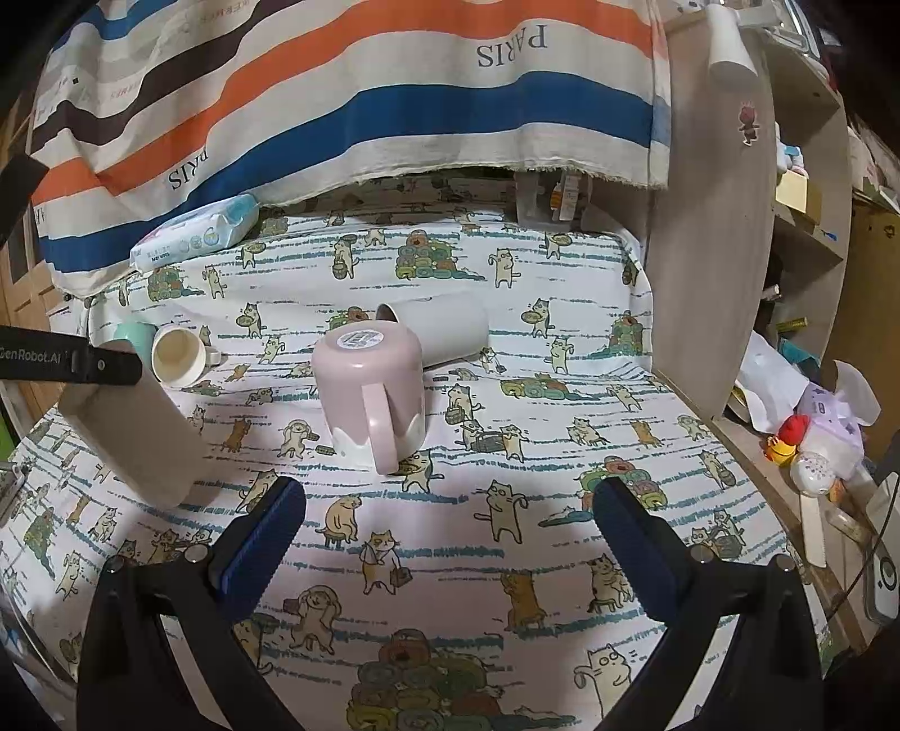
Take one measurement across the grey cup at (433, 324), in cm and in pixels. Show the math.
Physical size ≈ 7.3 cm
Edge pixels: (429, 297), (439, 363)
Apparent size = √((439 − 429)² + (363 − 297)²) = 67 px
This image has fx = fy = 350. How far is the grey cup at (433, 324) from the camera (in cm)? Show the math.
Distance from the camera = focal length × physical size / apparent size = 350 × 7.3 / 67 = 38.1 cm
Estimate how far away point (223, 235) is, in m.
0.36
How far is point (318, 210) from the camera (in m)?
0.48
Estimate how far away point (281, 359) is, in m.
0.42
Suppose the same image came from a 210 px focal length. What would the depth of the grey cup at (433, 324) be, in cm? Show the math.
Distance from the camera = focal length × physical size / apparent size = 210 × 7.3 / 67 = 22.9 cm
